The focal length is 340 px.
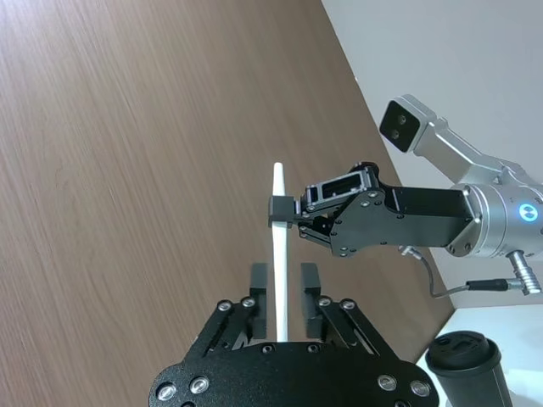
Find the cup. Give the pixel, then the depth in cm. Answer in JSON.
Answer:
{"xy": [467, 365], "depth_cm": 39.7}

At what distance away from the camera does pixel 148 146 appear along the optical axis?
0.413 meters

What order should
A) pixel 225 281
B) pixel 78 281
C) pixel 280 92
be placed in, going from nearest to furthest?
pixel 78 281 < pixel 225 281 < pixel 280 92

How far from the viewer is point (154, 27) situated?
465mm

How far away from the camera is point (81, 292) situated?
33.0 centimetres

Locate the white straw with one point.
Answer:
(278, 192)

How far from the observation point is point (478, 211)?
9.09 inches

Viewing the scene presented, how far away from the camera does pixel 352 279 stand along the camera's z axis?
585 mm

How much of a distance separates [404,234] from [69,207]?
0.322 m

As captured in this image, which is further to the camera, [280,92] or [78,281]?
[280,92]

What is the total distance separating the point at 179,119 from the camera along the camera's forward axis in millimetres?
451

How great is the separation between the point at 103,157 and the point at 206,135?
0.476 feet

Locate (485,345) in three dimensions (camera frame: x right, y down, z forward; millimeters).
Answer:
(264, 172, 405)

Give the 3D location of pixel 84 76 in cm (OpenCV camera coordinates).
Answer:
(-21.8, -15.0, 38.7)

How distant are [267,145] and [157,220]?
228mm

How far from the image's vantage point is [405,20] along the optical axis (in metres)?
0.660

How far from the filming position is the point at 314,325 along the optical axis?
0.155 m

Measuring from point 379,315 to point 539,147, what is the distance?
0.411 m

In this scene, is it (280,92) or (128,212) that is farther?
(280,92)
